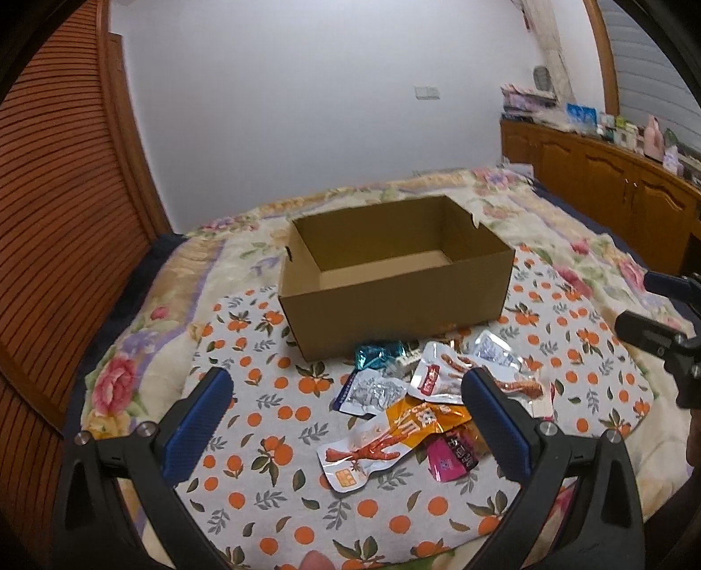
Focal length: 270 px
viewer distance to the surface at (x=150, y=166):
1.43 meters.
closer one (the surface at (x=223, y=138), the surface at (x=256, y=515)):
The surface at (x=256, y=515).
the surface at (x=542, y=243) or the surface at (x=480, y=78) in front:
The surface at (x=542, y=243).
